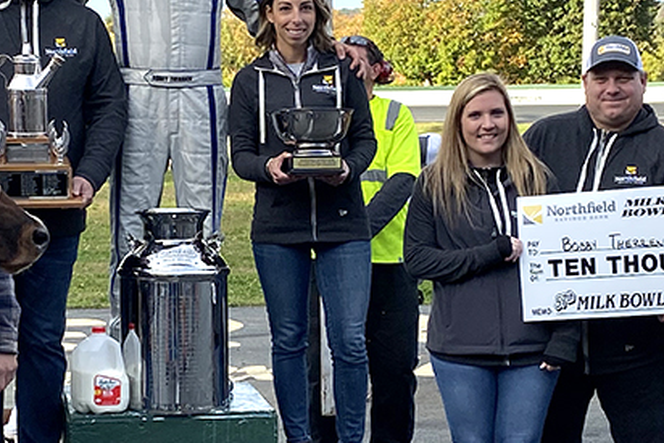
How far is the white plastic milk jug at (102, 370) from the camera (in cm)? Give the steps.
Edge pixels: (98, 325), (98, 414)
Real size: about 34.9 cm
Apparent size = 414 - 325 = 89 px
Focal length: about 1220 px
Distance from the camera = focal length * real size / apparent size = 1220 * 34.9 / 89 = 478.4 cm
